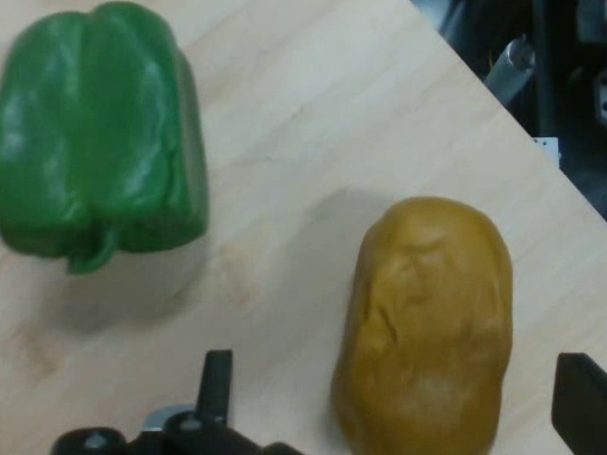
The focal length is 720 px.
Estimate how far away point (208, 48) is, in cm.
28.5
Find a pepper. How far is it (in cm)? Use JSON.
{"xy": [98, 160], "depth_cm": 21.7}
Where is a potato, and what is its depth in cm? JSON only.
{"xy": [425, 355], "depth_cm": 21.3}
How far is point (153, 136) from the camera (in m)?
0.219
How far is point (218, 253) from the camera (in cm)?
27.3
